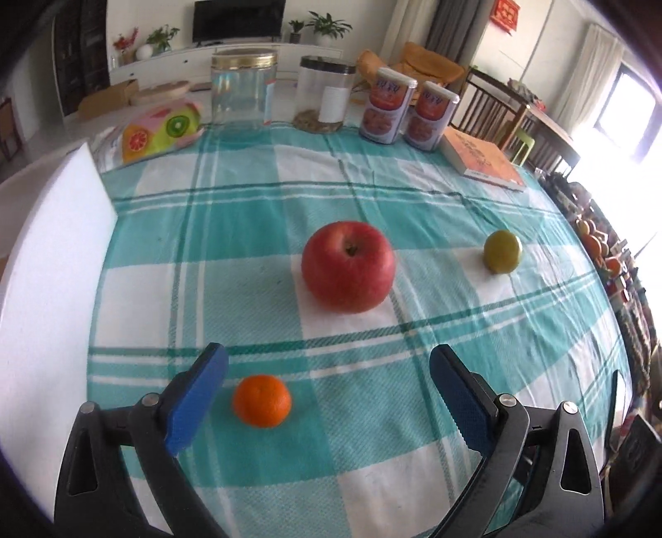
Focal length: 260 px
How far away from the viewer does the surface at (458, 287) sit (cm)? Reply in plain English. Measured from the camera, the surface at (458, 287) is 23.4 cm away.
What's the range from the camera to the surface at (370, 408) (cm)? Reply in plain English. The estimated depth of the surface at (370, 408) from the camera is 15.9 cm.
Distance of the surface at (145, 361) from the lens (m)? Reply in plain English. In camera coordinates, the surface at (145, 361) has a depth of 0.143 m.
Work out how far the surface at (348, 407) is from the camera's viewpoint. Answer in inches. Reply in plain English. The camera is separated from the surface at (348, 407) by 6.2 in.
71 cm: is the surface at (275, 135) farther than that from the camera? No.
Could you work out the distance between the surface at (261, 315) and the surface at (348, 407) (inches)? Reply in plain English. The surface at (261, 315) and the surface at (348, 407) are 3.6 in apart.
